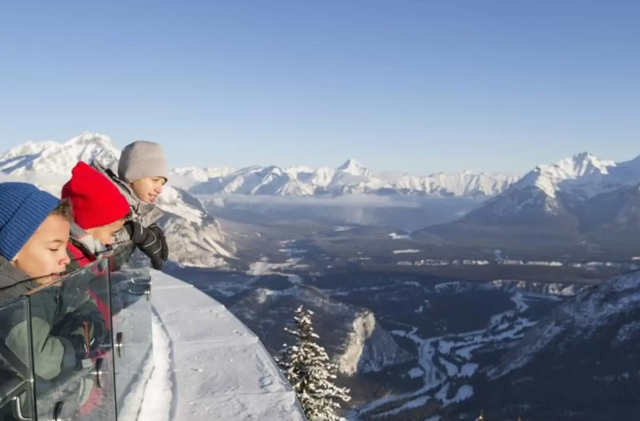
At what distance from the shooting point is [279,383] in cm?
577

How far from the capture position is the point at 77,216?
5004 millimetres

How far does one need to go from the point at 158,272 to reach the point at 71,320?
1359 cm

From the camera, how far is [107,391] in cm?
363

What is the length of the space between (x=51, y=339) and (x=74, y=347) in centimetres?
37

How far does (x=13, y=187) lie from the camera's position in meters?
3.35

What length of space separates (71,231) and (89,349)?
4.53ft

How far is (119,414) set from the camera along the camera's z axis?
4.20 m

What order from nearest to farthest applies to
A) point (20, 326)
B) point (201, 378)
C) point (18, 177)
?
point (20, 326)
point (201, 378)
point (18, 177)

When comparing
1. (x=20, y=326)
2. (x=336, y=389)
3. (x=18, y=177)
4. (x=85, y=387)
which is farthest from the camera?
(x=18, y=177)

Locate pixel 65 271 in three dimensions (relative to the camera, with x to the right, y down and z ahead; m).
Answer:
(-1.44, 0.35, 3.57)

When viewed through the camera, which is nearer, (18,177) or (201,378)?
(201,378)

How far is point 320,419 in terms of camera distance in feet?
40.5

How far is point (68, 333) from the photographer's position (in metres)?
3.00

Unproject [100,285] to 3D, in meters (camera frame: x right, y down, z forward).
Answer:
(-1.31, 0.45, 3.77)

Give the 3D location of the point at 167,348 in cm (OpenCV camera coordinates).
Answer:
(-172, 157, 711)

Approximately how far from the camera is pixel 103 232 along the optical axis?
17.3 feet

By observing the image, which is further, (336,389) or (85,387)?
(336,389)

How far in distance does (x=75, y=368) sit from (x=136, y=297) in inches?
93.6

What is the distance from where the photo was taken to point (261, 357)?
6.59 m

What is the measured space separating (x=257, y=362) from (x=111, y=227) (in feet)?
6.89

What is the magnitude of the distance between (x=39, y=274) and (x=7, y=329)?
1138 mm
